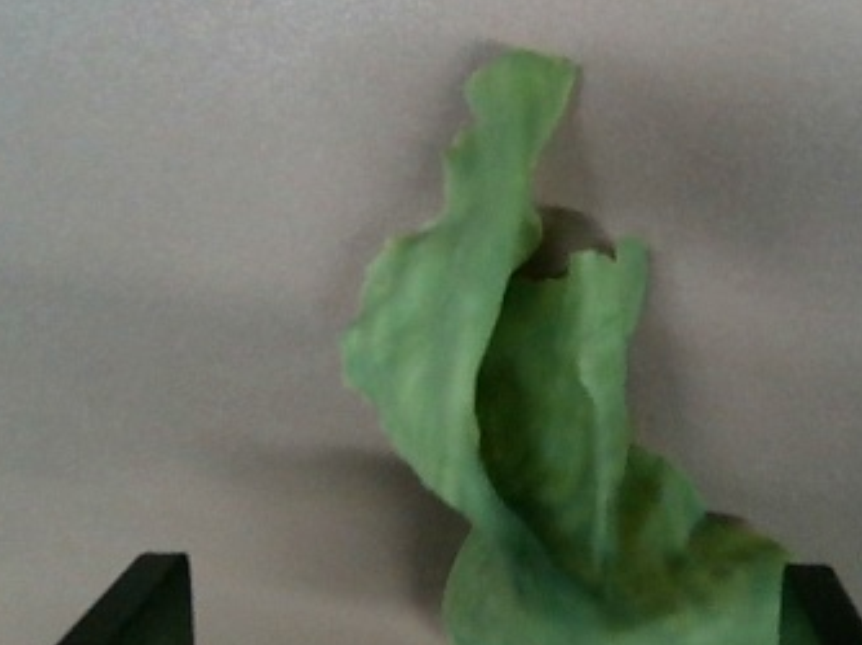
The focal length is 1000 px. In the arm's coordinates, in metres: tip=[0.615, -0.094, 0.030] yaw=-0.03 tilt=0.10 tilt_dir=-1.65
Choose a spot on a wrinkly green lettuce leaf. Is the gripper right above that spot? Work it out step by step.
Wrinkly green lettuce leaf: pixel (556, 468)
Where the gripper would land: (491, 577)
Offset right in the picture ≈ 0.012 m
Offset up in the picture ≈ 0.021 m
Picture right, in the arm's axes = (cos(yaw), sin(yaw)) = (cos(-0.03), sin(-0.03)) = (1.000, -0.030)
Picture up, in the arm's axes = (-sin(yaw), cos(yaw)) = (0.030, 1.000)
Move = offset right × picture right + offset up × picture up = 0.012 × (1.000, -0.030) + 0.021 × (0.030, 1.000) = (0.013, 0.021) m
Goal = tip + move = (0.615, -0.094) + (0.013, 0.021) = (0.628, -0.073) m
Distance to move = √(0.013² + 0.021²) = 0.025 m
Lined up (within 0.02 m)? 0.025 ≥ 0.02, so no
